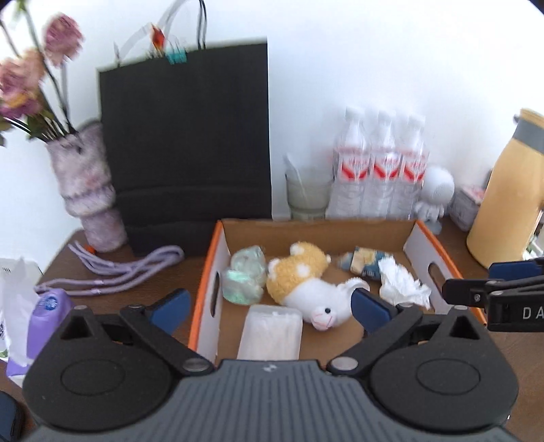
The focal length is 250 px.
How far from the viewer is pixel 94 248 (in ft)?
1.367

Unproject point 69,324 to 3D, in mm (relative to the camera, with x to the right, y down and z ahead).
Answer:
(-73, 35, 65)

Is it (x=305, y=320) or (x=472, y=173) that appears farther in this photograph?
(x=472, y=173)

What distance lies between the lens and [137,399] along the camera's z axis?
0.135ft

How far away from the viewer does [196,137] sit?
31.3 cm

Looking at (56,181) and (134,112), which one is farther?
(56,181)

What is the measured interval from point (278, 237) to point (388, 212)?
0.237m

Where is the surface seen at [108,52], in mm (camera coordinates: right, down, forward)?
(-291, -314, 300)

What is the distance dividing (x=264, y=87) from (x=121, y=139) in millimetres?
213

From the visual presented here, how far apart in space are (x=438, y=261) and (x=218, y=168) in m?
0.345

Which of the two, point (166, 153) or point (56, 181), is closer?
point (166, 153)

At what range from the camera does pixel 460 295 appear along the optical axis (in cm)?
14.5

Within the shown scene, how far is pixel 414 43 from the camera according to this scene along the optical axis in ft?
1.021

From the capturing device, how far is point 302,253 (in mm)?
339

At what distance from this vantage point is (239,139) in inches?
12.39

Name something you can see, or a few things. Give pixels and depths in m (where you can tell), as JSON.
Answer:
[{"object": "purple cord", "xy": [119, 269]}, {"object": "snack packet", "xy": [362, 262], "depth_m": 0.367}, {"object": "cardboard box", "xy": [207, 272], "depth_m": 0.289}, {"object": "clear swab case", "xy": [272, 333]}, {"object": "black paper bag", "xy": [184, 136], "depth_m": 0.312}, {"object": "glass", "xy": [306, 194]}]

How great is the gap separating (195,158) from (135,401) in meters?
0.328

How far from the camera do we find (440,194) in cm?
41.4
